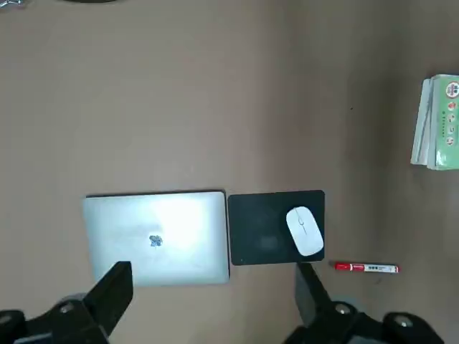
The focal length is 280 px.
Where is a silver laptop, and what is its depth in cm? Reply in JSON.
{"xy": [171, 234], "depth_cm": 60.3}
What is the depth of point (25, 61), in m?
0.549
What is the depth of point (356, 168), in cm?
58.7
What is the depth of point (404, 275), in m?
0.630
